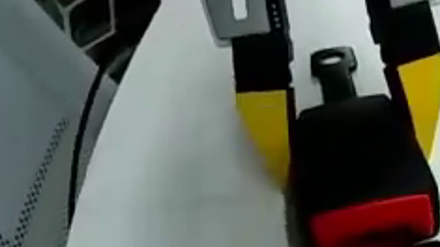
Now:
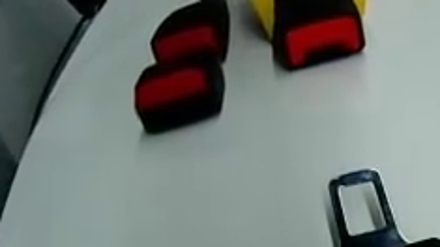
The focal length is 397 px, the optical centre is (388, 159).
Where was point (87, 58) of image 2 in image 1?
[130, 151]
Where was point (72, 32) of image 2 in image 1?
[97, 94]
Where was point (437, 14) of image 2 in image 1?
out of view
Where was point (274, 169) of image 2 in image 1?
out of view
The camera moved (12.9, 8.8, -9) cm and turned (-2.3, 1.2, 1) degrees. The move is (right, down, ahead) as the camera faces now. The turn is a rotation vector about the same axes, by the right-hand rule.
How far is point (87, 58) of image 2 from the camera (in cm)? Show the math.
Match in image 1: (130, 151)
Lens distortion: too large to triangulate
Estimated depth ≈ 29.3 cm
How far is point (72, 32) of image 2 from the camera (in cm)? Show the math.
Match in image 1: (97, 94)
Lens distortion: too large to triangulate
Estimated depth ≈ 32.4 cm
